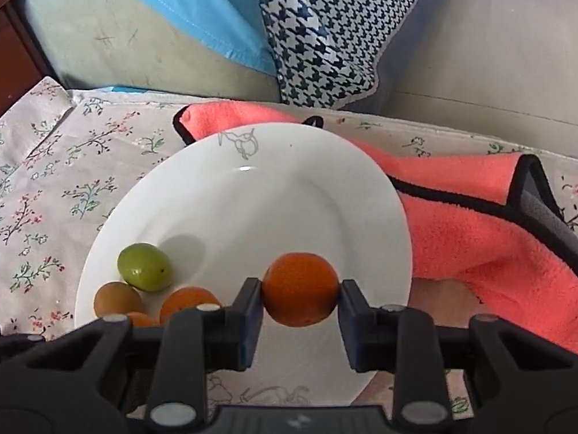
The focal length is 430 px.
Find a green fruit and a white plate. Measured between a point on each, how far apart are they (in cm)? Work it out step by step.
Green fruit: pixel (143, 264), depth ≈ 22.3 cm
White plate: pixel (245, 197), depth ≈ 26.1 cm
Gap across the image ≈ 6.5 cm
Depth gap = 26.1 - 22.3 = 3.8 cm
Total distance = √(gap across the image² + depth gap²) = √(6.5² + 3.8²) = 7.5 cm
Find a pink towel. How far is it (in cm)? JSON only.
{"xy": [480, 228], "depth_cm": 17.9}
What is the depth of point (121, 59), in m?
0.42
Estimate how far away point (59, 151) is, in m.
0.40
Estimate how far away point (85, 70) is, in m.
0.46
